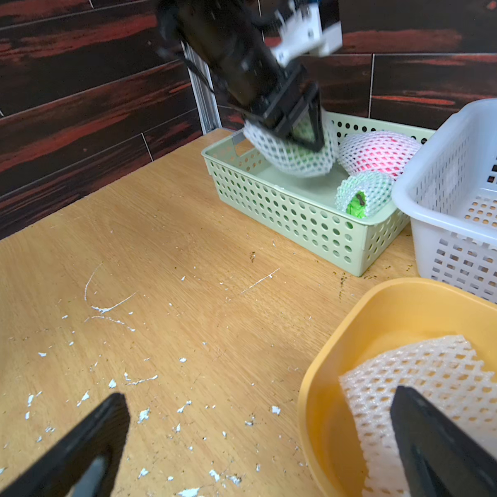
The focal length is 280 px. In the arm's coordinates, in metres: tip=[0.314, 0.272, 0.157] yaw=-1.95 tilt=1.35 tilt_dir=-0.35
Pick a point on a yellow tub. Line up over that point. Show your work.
Yellow tub: at (413, 301)
Going straight down, the gripper lands: below the picture
Error right in the picture ≈ 0.117 m
Error up in the picture ≈ 0.111 m
Picture right, in the arm's axes = (cos(yaw), sin(yaw)) = (cos(-1.95), sin(-1.95)) = (-0.370, -0.929)
Picture up, in the arm's axes = (-sin(yaw), cos(yaw)) = (0.929, -0.370)
Move = error right * picture right + error up * picture up = 0.117 * (-0.370, -0.929) + 0.111 * (0.929, -0.370) = (0.060, -0.150) m
Goal = tip + move = (0.314, 0.272) + (0.060, -0.150) = (0.374, 0.122) m
Distance to move = sqrt(0.060^2 + (-0.150)^2) = 0.162 m
Lined up to begin with (within 0.02 m)? 0.162 >= 0.02, so no
